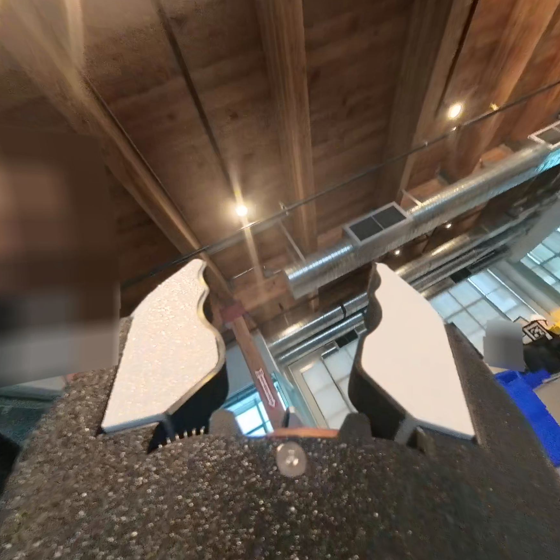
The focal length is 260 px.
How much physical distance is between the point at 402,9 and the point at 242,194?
191.7 cm

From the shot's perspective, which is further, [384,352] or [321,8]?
[321,8]

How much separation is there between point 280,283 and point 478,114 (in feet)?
10.47

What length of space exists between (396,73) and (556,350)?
11.552 ft

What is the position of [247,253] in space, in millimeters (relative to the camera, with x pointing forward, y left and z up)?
(3421, 430, 360)

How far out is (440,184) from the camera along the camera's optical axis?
3.86 metres

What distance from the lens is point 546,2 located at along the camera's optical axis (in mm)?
2119

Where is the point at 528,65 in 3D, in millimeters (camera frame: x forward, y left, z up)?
(2448, -2460, 2129)

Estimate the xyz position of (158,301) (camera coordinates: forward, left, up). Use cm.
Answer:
(9.4, 4.3, -0.7)

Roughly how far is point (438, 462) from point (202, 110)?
2339mm

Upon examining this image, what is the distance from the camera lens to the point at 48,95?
4.300 ft

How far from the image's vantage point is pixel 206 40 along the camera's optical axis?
63.75 inches

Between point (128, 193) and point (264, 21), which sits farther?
point (128, 193)

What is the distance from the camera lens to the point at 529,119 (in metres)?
3.54

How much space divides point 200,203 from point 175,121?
744mm

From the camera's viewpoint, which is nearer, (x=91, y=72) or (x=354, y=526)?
(x=354, y=526)

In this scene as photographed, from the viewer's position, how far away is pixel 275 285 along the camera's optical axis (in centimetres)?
353.0

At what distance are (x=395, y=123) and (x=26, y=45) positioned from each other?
2.81 m

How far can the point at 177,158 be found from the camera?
210.5 cm

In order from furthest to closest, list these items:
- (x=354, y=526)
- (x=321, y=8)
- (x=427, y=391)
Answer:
(x=321, y=8) > (x=427, y=391) > (x=354, y=526)

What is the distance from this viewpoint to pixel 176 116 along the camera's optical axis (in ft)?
6.15

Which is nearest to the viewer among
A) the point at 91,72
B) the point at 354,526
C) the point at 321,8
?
the point at 354,526

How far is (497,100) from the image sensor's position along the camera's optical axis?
9.140 ft
